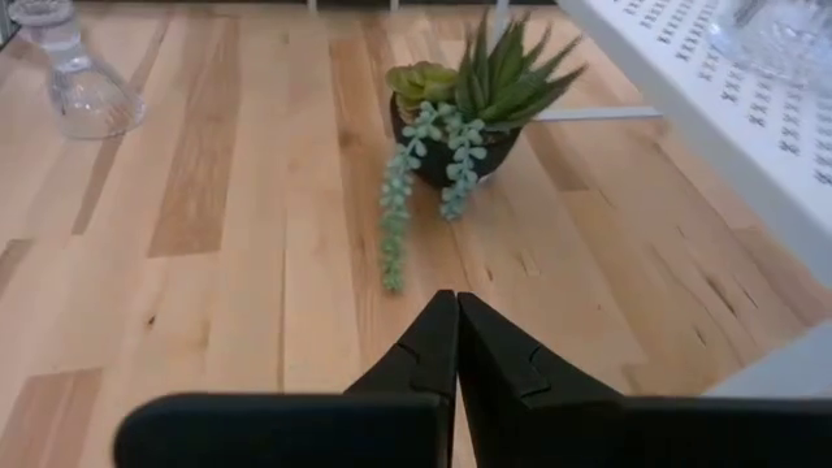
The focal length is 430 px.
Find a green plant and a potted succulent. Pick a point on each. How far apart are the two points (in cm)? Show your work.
Green plant: pixel (507, 90), depth ~ 27.1 cm
Potted succulent: pixel (463, 109), depth ~ 28.3 cm
Offset across the image ~ 2.8 cm
Depth offset = 28.3 - 27.1 = 1.2 cm
Straight-line distance = sqrt(offset across the image**2 + depth offset**2) = sqrt(2.8**2 + 1.2**2) = 3.0 cm
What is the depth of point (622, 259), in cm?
31.3
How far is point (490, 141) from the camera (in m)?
0.293
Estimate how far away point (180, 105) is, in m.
0.384
